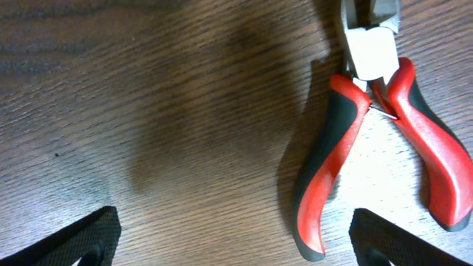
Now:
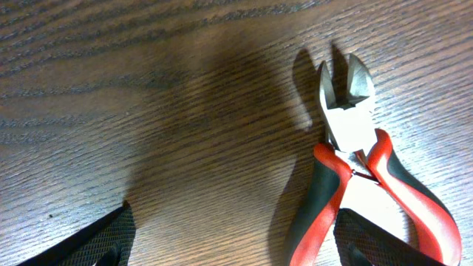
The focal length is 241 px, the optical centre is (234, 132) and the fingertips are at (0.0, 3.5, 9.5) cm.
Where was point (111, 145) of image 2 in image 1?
[116, 76]
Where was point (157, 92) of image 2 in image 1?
[165, 14]
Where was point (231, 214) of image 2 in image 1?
[240, 156]
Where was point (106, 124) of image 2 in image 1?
[111, 51]
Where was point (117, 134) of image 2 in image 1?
[123, 64]
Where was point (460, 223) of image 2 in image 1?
out of view
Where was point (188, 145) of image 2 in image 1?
[198, 76]
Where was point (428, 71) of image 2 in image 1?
out of view
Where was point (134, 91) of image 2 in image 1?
[140, 13]
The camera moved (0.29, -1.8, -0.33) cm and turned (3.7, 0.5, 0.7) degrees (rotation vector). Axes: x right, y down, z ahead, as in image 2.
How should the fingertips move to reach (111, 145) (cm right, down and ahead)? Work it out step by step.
In image 1: (116, 76)
Lens distortion: small
With the camera's turn undone = (116, 76) rotated by (-3.7, -0.5, -0.7) degrees = (114, 93)
Parallax in y = 93 - 145 = -52 px
Pixels from centre = 93 - 132 = -39 px
Depth = (focal length * move down - pixels from centre * move ahead) / parallax = (241 * (-1.8) - (-39) * (-0.33)) / (-52) = (-433.8 - 12.87) / (-52) = -446.67 / (-52) = 8.6 cm
Right of the camera = (x - centre x) * depth / focal length = (111 - 234) * 8.6 / 241 = -4.4 cm
Down from the camera = (y - centre y) * depth / focal length = (145 - 132) * 8.6 / 241 = 0.5 cm
From the fingertips = (right, down, depth) - fingertips = (-4.4, 0.5, 8.6) - (0.0, 3.5, 9.5) = (-4.4, -3.0, -0.9) cm
Is that point where the fingertips would close? no
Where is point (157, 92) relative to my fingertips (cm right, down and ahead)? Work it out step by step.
In image 1: (165, 14)
Lens distortion: small
With the camera's turn undone = (165, 14) rotated by (-3.7, -0.5, -0.7) degrees = (163, 33)
Parallax in y = 33 - 92 = -59 px
Pixels from centre = 33 - 132 = -99 px
Depth = (focal length * move down - pixels from centre * move ahead) / parallax = (241 * (-1.8) - (-99) * (-0.33)) / (-59) = (-433.8 - 32.67) / (-59) = -466.47 / (-59) = 7.9 cm
Right of the camera = (x - centre x) * depth / focal length = (157 - 234) * 7.9 / 241 = -2.5 cm
Down from the camera = (y - centre y) * depth / focal length = (92 - 132) * 7.9 / 241 = -1.3 cm
From the fingertips = (right, down, depth) - fingertips = (-2.5, -1.3, 7.9) - (0.0, 3.5, 9.5) = (-2.5, -4.8, -1.6) cm
Is that point where the fingertips would close? no
